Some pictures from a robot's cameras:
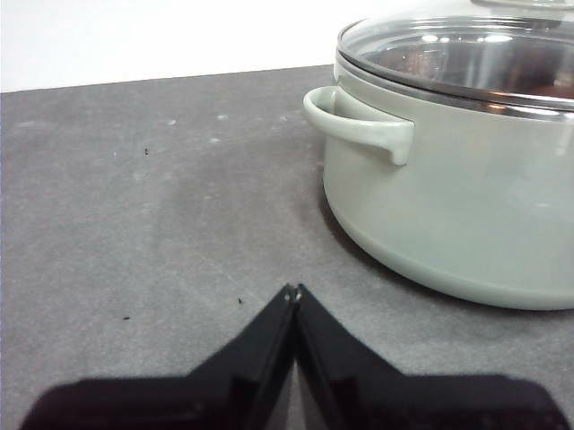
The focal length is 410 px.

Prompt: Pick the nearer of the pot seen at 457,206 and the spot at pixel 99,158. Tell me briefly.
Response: That would be the pot seen at 457,206.

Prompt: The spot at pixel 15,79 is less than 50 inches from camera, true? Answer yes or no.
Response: Yes

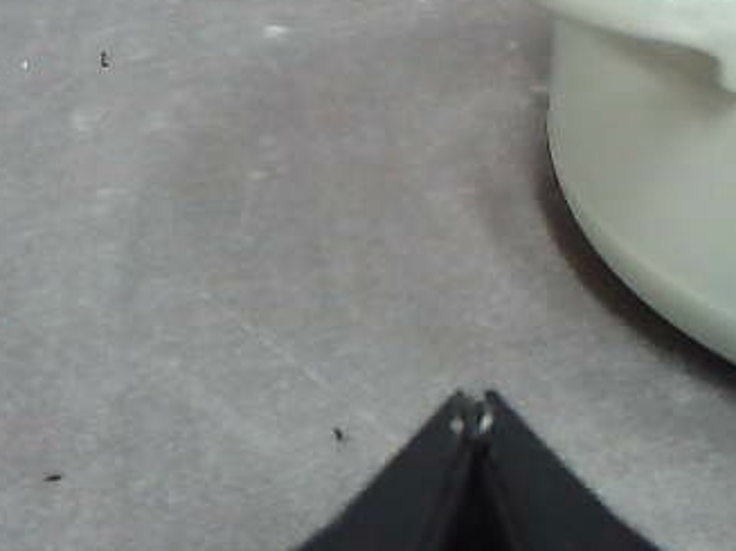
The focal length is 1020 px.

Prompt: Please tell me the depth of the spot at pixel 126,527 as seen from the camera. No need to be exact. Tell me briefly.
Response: Somewhere near 10 inches.

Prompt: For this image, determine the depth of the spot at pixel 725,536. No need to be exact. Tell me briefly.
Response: Close to 10 inches.

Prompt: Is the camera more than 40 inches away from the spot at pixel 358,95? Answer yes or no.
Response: No

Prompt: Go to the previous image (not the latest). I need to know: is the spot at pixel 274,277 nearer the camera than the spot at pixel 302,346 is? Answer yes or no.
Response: No

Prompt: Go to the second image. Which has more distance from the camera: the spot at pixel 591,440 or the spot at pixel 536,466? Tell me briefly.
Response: The spot at pixel 591,440 is the more distant one.

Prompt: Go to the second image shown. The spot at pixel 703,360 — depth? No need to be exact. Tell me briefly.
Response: I'd say 11 inches.

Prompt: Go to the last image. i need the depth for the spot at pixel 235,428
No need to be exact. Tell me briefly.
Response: About 11 inches.

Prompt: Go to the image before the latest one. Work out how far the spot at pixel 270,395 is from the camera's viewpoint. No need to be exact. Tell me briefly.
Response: It's about 3 inches away.

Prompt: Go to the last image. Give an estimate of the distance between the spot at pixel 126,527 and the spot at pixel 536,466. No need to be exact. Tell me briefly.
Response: They're about 7 inches apart.

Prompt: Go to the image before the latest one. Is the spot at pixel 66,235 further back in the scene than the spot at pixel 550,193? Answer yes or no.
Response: Yes

